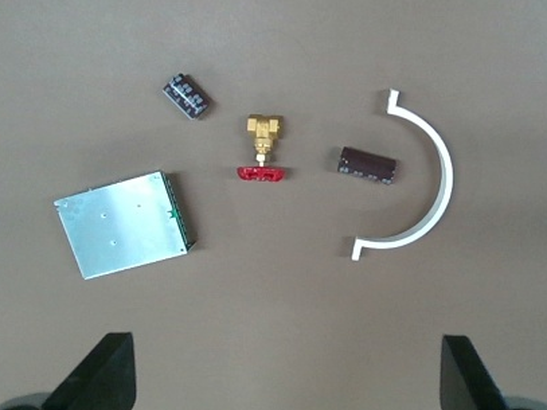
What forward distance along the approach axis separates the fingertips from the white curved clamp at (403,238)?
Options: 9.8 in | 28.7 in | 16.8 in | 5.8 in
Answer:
16.8 in
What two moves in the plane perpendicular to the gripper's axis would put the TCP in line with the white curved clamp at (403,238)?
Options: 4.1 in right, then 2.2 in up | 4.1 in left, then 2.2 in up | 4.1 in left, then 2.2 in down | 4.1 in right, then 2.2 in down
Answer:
4.1 in right, then 2.2 in down
